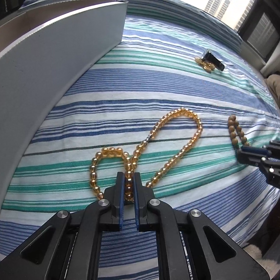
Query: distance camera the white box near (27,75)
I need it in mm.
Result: 73
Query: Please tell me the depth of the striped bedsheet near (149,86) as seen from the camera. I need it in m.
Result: 0.185
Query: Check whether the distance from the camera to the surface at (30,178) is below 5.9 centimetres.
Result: No
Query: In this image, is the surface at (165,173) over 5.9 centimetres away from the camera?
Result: Yes
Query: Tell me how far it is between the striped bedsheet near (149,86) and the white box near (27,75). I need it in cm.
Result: 15.9
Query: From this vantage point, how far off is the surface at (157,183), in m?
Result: 0.132
